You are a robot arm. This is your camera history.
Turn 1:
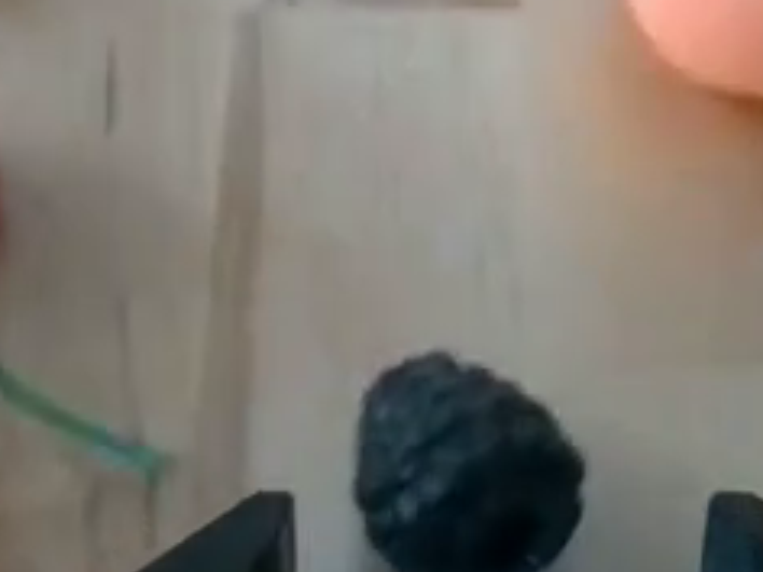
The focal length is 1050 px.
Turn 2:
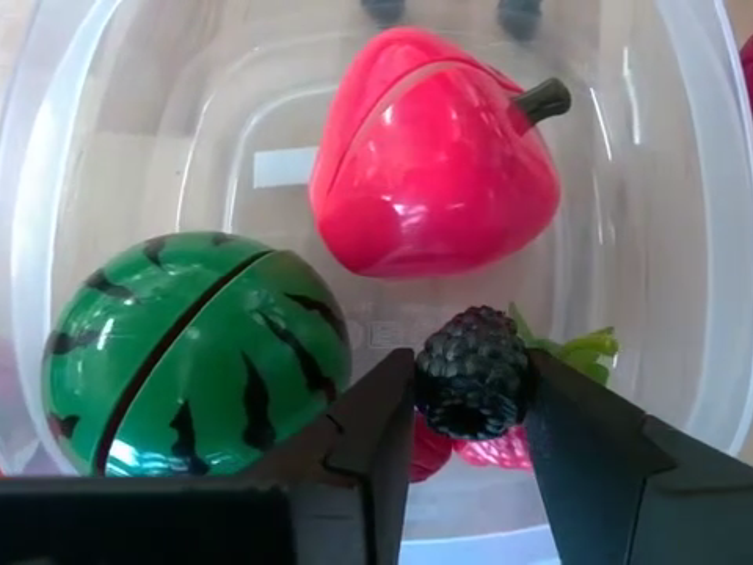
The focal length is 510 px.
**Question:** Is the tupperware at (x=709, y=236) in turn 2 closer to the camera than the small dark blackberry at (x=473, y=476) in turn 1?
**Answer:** no

